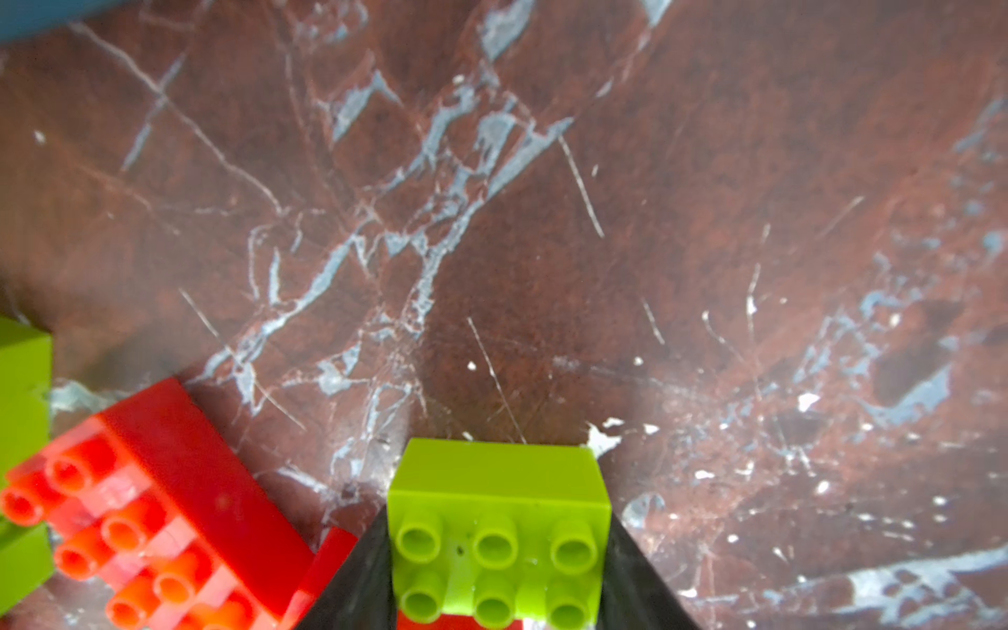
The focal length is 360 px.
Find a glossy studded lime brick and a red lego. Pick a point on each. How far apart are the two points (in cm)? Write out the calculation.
Glossy studded lime brick: pixel (499, 513), depth ≈ 7.5 cm
Red lego: pixel (166, 521), depth ≈ 8.2 cm
Difference across the image ≈ 7.7 cm
Depth difference = 8.2 - 7.5 = 0.7 cm
Straight-line distance = √(difference across the image² + depth difference²) = √(7.7² + 0.7²) = 7.7 cm
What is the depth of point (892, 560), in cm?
9.7
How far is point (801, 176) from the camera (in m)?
0.074
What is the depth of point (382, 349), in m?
0.088
